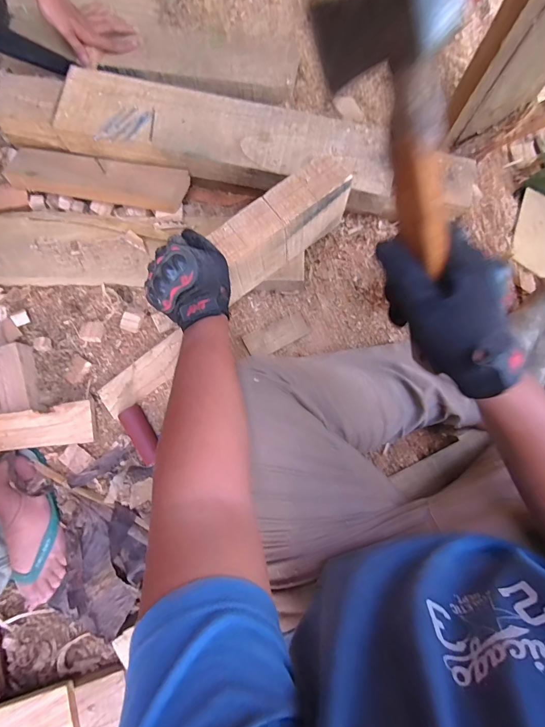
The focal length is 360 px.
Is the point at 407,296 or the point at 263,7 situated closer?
the point at 407,296

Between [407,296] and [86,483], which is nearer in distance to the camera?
[407,296]

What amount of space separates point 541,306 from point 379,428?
316mm

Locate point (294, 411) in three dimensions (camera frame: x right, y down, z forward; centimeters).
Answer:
(2.8, 6.2, 45.8)

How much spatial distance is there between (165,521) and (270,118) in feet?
2.069

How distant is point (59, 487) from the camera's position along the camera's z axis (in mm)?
609

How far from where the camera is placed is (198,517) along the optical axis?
11.53 inches

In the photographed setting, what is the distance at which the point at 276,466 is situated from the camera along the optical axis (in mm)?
433

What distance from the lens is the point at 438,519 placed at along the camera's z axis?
45.4 cm

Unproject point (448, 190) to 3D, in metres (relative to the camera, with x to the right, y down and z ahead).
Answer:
(0.304, -0.298, 0.625)

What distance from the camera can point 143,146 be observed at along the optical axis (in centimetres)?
59.4

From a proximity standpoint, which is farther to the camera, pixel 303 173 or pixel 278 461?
pixel 303 173

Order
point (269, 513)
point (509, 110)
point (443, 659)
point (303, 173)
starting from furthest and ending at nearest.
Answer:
point (509, 110)
point (303, 173)
point (269, 513)
point (443, 659)

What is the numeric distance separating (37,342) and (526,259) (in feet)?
3.103

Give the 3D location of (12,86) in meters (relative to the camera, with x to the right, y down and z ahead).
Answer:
(-0.462, -0.490, 0.628)

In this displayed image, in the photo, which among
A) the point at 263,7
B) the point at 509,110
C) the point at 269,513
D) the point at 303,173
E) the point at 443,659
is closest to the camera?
the point at 443,659

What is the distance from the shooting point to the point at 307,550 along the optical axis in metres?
0.429

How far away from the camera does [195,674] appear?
201 millimetres

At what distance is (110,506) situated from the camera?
599 mm

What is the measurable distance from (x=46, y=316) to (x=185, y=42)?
2.000 feet

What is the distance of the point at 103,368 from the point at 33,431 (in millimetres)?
149

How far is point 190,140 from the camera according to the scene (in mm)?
586

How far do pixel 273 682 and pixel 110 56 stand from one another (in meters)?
0.953
